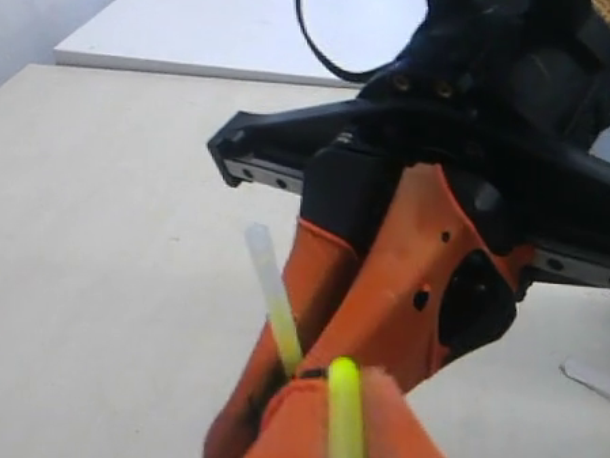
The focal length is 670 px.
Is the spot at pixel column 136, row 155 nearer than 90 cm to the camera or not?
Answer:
Yep
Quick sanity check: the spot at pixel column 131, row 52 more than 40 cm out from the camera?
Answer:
Yep
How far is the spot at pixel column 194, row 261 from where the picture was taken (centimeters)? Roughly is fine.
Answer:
56
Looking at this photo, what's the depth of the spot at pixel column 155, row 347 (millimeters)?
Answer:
482
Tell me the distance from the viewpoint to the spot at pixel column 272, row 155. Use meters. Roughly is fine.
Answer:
0.23
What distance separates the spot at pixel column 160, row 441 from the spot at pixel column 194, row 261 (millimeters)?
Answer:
170
